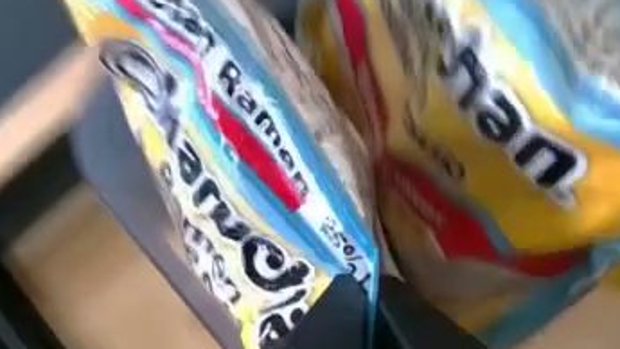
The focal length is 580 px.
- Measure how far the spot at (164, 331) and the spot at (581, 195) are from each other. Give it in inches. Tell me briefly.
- About 7.5 in.
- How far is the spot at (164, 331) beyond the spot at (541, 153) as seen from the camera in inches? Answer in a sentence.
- It's 5.5 in deeper.
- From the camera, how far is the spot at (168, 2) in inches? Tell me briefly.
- 4.6 in, roughly.
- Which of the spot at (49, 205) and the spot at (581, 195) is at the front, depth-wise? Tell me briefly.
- The spot at (581, 195), by the look of it.
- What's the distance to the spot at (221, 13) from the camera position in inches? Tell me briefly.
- Close to 4.5 in.
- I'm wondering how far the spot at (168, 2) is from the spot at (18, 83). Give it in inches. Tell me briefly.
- Roughly 6.6 in.
